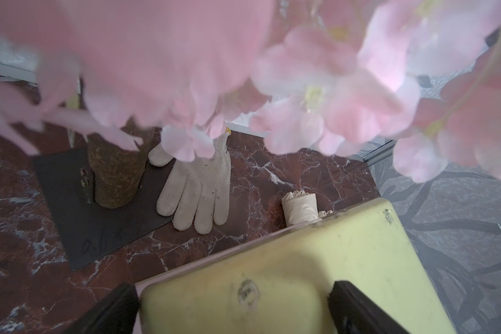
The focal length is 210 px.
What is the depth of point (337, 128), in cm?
6.7
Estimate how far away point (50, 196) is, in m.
0.25
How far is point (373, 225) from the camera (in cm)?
13.9
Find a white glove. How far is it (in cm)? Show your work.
Pixel: (196, 188)
Endpoints: (167, 179), (229, 182)
Apparent span = √((229 - 167)² + (182 - 179)²) = 62 px
Actual span ≈ 10.9 cm
Depth = focal length × actual span / apparent span = 210 × 10.9 / 62 = 36.9 cm
